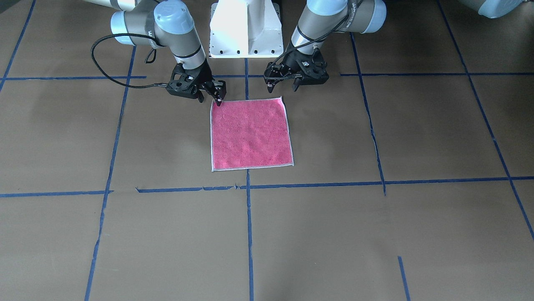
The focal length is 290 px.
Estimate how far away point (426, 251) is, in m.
0.782
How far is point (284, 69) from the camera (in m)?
0.762
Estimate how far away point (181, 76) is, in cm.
74.4
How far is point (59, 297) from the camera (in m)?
0.702
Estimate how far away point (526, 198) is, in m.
0.853
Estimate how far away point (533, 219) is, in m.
0.830
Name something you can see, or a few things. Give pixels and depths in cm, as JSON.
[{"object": "white mounting post", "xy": [238, 28], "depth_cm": 100.4}]
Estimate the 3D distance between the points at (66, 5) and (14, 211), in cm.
78.4
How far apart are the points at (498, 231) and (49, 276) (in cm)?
120.8
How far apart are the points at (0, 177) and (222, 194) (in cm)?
62.5
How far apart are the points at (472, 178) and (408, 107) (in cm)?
29.0
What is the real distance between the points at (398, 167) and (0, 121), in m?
1.228
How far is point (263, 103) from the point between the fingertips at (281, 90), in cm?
10.5
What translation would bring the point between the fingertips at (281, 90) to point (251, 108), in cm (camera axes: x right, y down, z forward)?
-9.3, 4.2, 7.5
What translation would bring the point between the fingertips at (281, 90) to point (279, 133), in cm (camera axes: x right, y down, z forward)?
-0.3, 12.6, 5.2
